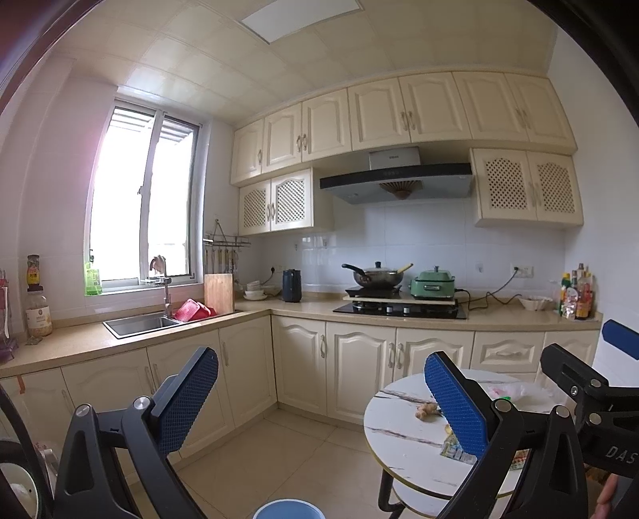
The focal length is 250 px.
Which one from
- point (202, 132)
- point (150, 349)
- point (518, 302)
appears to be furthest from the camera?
point (202, 132)

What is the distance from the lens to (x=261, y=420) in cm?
146.4

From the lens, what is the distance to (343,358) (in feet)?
4.465

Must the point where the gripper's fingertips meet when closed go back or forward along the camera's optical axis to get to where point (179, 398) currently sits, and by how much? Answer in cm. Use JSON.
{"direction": "back", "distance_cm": 5.4}

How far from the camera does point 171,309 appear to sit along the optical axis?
1.355 meters

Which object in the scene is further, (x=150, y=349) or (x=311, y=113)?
(x=311, y=113)

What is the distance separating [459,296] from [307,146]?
1477 millimetres

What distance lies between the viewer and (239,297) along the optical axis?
204.0cm

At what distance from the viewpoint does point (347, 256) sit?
1.939 metres

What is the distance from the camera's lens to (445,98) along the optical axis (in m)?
1.059

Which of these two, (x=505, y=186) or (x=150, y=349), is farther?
(x=505, y=186)

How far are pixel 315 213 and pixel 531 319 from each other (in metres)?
1.542

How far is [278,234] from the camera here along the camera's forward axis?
2129 mm

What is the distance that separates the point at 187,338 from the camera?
1.033 m

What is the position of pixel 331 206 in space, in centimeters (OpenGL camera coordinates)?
(9.6, 58.2, -192.7)

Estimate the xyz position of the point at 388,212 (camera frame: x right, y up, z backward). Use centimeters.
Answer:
(51.3, 49.7, -175.2)

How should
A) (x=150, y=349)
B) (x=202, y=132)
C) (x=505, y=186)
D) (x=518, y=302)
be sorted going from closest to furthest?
1. (x=150, y=349)
2. (x=505, y=186)
3. (x=518, y=302)
4. (x=202, y=132)

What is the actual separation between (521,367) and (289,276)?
1.599 m

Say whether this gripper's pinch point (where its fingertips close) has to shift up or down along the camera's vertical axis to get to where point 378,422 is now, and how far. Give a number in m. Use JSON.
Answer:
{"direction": "down", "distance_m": 0.314}

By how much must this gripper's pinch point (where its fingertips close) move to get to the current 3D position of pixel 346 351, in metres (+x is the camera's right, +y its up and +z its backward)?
(0.150, -0.374, -1.218)

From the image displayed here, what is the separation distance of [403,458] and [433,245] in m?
1.499

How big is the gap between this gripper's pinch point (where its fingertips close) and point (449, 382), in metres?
0.070

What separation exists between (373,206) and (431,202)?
1.450 feet

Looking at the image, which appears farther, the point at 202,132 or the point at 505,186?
the point at 202,132

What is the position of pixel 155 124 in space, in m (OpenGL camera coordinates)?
(-1.255, 1.183, -1.314)

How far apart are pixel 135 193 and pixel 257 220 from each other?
102.9 cm

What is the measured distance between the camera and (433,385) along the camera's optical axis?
10.5 centimetres
